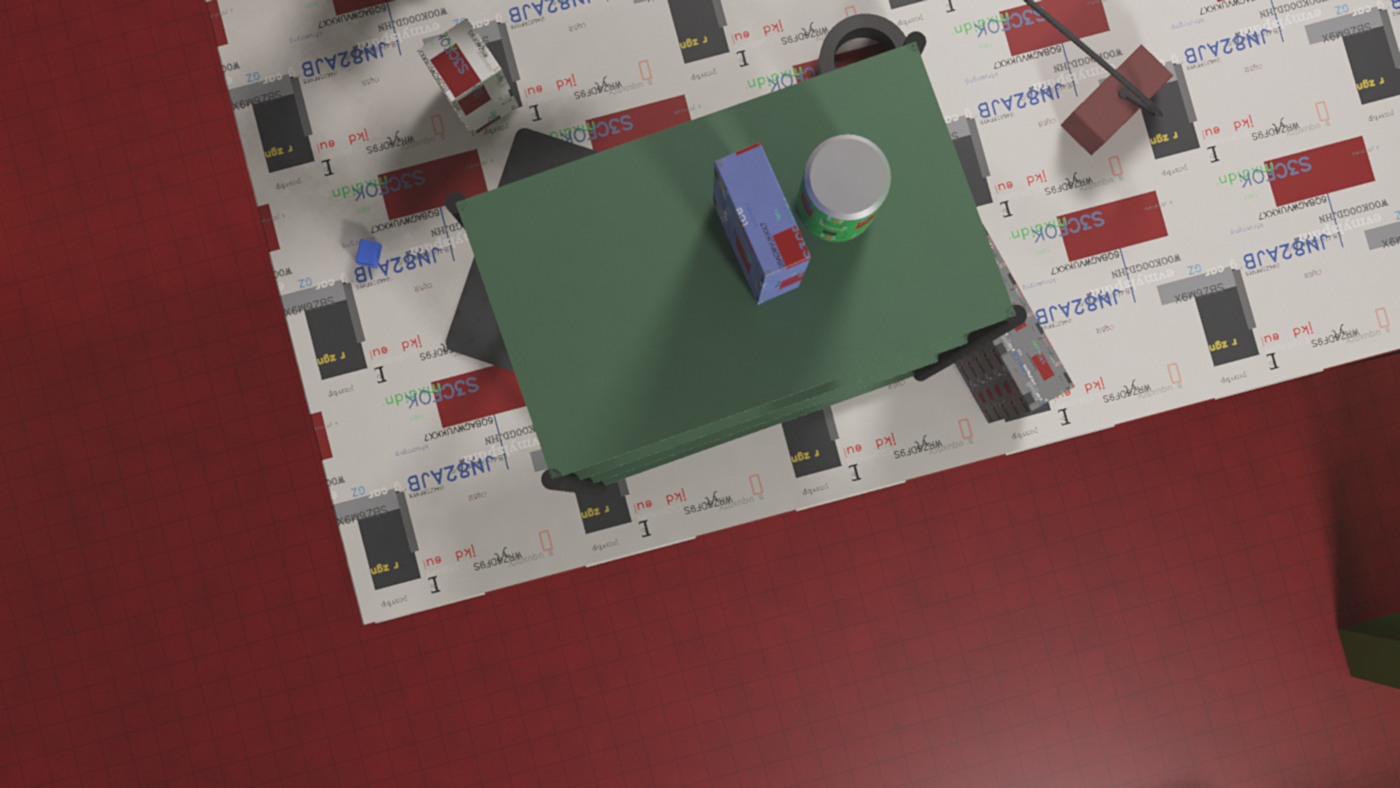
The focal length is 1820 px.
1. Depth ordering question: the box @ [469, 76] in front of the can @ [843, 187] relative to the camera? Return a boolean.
False
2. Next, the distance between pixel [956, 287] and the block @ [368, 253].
~0.89 metres.
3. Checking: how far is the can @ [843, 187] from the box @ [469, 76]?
~0.74 metres.
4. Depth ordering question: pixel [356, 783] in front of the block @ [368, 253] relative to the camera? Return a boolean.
False
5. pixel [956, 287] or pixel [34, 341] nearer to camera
Pixel [956, 287].
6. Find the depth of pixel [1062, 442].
~2.94 metres.
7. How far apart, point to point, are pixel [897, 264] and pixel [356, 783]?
~1.74 metres.
